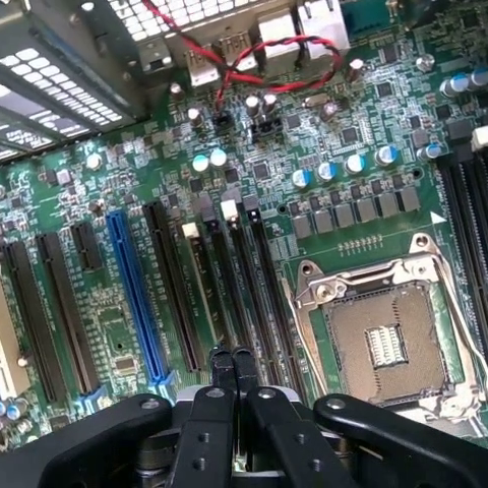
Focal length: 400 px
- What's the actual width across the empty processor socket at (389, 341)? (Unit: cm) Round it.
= 5
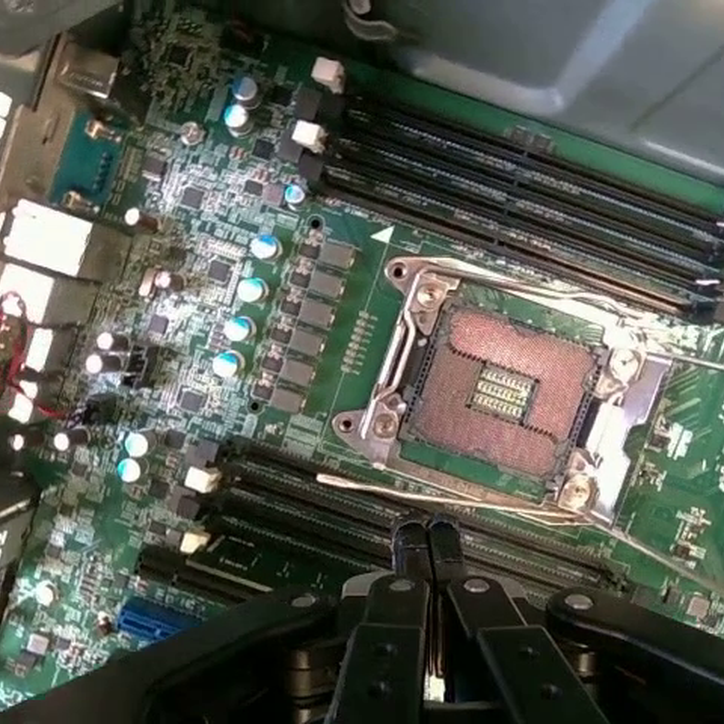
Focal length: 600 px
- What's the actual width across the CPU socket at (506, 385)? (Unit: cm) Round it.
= 8
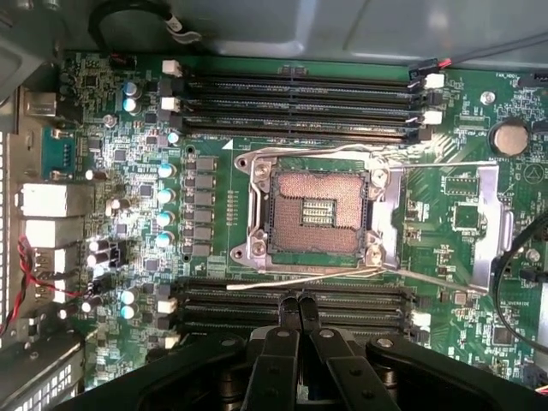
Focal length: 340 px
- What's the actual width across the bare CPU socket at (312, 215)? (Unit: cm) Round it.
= 6
